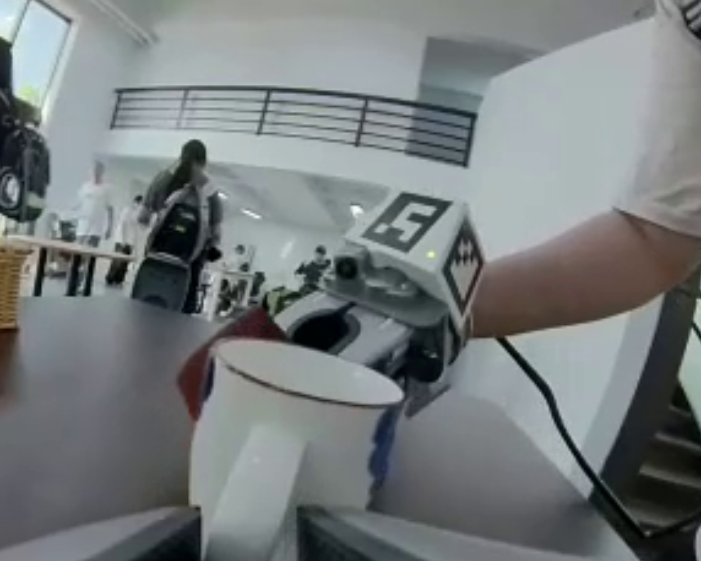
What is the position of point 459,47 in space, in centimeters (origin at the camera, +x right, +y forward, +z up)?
(168.0, 505.7, 331.7)

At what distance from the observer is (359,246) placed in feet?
0.890

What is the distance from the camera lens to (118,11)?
4559 mm

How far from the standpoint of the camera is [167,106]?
17.845 ft

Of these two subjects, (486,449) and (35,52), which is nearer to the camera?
(486,449)

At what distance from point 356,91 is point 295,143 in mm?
1163

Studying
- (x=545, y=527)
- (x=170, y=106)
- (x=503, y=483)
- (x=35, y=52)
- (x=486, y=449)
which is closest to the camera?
(x=545, y=527)

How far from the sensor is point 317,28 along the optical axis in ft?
17.023

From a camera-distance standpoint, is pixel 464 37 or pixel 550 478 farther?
pixel 464 37

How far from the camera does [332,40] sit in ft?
17.030

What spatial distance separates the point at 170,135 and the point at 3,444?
649.4 centimetres

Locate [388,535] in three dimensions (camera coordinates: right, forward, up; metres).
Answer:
(0.013, 0.082, -0.063)

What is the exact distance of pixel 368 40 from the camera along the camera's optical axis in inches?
202.73

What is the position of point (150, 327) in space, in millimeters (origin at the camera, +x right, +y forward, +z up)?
(-320, 534, -73)

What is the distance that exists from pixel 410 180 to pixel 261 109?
2464 mm

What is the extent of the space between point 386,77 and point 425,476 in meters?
5.822

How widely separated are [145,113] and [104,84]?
35.79 inches

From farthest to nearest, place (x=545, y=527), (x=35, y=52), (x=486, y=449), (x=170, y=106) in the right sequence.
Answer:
(x=170, y=106) → (x=35, y=52) → (x=486, y=449) → (x=545, y=527)

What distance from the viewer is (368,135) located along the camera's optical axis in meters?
5.248

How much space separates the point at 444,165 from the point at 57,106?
577.5cm

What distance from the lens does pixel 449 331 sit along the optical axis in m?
0.254

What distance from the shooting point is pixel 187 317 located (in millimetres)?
701

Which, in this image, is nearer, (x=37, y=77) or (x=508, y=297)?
(x=508, y=297)
